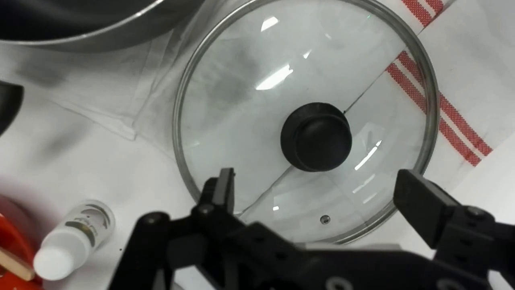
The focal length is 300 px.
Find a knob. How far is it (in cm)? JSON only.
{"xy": [322, 138], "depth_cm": 23.4}
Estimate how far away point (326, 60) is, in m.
0.275
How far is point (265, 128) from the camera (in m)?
0.285
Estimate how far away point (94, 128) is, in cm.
27.7
